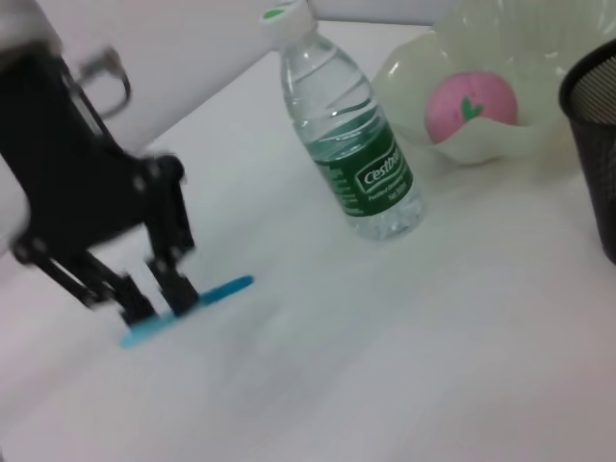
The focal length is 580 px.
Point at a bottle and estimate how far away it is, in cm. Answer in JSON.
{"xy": [351, 144], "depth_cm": 36.5}
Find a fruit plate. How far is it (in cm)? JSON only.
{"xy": [539, 39], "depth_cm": 51.6}
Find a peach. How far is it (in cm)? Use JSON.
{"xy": [472, 101], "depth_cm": 42.9}
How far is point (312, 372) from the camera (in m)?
0.372
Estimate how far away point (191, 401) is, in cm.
40.4
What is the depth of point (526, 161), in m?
0.426
